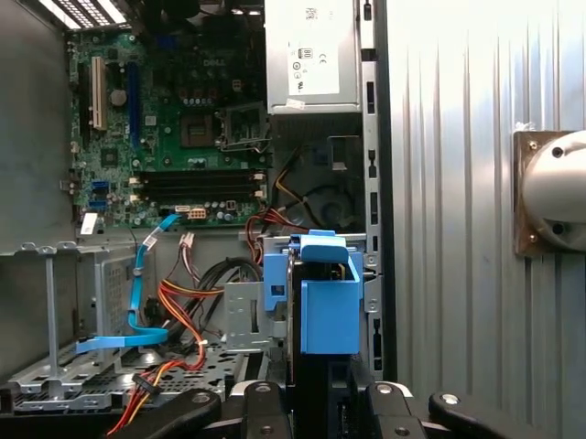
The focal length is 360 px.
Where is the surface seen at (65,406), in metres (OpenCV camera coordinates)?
(-0.188, 0.151, 0.297)

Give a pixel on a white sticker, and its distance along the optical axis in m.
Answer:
[311,54], 0.307 m

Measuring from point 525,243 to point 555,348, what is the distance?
0.481 ft

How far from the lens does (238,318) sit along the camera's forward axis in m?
0.304

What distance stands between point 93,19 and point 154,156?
169 millimetres

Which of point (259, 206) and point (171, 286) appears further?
point (259, 206)

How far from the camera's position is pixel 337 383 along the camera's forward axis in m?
0.127

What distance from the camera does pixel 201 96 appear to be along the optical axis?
17.31 inches

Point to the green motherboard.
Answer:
[183, 120]

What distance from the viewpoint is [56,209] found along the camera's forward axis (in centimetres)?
41.6

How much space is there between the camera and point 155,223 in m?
0.446

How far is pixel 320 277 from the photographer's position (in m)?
0.128

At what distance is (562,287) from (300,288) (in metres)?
0.499

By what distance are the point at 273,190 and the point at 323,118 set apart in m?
0.138

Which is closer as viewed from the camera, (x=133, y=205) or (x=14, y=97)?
(x=14, y=97)

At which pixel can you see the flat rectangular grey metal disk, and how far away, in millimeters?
(293, 315), 126 millimeters

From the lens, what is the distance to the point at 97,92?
0.432 meters

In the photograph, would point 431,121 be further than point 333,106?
Yes

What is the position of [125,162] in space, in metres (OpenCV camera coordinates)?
(-0.206, -0.077, 0.445)

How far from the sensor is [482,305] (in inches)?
18.53
